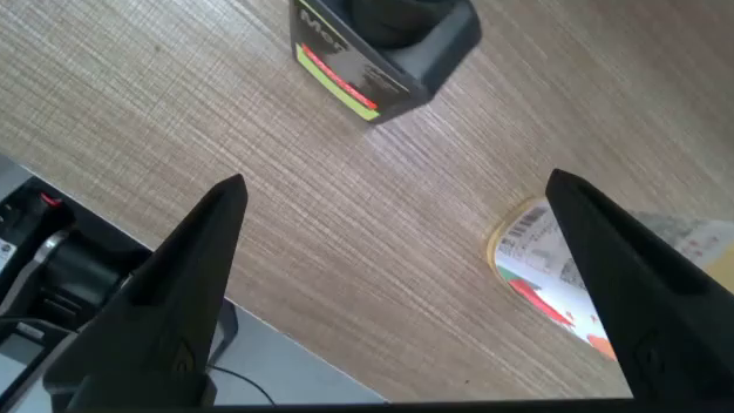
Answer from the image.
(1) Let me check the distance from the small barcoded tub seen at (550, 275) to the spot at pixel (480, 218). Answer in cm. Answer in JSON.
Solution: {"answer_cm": 5.8}
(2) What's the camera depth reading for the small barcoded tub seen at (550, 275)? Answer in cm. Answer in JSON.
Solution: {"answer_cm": 19.0}
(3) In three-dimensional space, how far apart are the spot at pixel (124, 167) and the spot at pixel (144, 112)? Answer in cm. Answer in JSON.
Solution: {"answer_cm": 2.9}
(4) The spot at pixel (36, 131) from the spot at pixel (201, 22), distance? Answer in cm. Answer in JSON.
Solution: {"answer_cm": 9.2}
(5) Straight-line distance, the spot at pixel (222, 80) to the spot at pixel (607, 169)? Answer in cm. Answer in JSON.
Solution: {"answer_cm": 24.5}
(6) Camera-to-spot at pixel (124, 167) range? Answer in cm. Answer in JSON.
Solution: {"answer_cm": 18.8}
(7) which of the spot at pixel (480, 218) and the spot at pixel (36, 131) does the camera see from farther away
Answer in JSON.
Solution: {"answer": "spot at pixel (480, 218)"}
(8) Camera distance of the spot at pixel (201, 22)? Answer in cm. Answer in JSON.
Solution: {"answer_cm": 18.8}
